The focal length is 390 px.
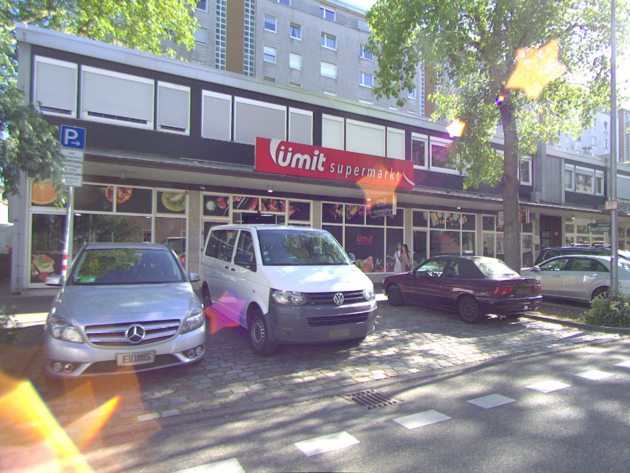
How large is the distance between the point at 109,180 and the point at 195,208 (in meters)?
2.61

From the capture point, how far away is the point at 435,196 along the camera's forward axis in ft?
51.1

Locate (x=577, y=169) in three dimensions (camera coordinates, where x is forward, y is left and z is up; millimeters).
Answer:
(23749, -16285, 3991)

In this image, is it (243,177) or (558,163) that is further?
(558,163)

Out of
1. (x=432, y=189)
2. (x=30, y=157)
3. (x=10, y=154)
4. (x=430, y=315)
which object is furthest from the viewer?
(x=432, y=189)

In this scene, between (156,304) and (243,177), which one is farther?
(243,177)

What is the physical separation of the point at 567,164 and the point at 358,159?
17.0m

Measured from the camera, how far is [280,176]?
1205 cm

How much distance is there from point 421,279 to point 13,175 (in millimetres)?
8326

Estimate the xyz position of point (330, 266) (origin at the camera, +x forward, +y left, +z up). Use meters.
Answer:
(6.17, -0.26, -0.46)

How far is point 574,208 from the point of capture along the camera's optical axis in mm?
19640

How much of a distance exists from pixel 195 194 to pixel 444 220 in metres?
11.5

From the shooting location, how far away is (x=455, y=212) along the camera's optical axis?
18699 millimetres

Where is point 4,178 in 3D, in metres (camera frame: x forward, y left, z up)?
(5.97, 4.70, 0.84)

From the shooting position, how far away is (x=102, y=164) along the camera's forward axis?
995 centimetres

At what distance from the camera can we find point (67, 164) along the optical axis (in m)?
7.81

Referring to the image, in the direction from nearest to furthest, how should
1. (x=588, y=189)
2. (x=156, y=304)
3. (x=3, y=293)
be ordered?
(x=156, y=304), (x=3, y=293), (x=588, y=189)

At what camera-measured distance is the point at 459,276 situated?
8.69 m

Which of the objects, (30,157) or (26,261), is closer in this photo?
(30,157)

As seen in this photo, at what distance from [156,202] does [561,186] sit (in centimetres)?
2230

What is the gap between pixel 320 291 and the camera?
17.9 ft

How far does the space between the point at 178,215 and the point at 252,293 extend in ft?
26.1

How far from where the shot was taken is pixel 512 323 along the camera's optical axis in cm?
831
